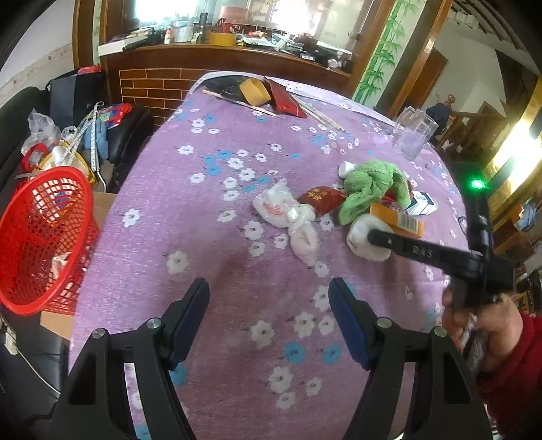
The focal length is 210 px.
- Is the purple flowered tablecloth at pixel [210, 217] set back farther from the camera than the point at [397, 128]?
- no
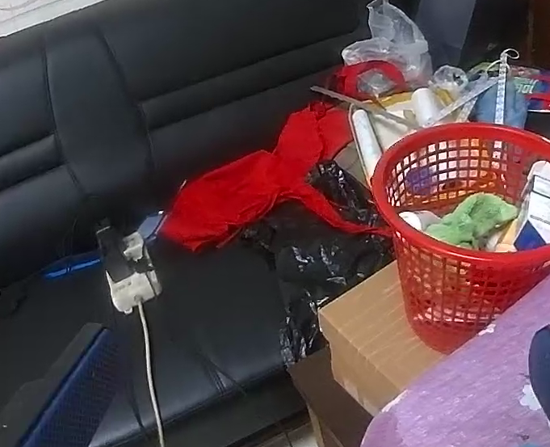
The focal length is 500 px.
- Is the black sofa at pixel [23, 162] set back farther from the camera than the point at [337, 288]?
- yes
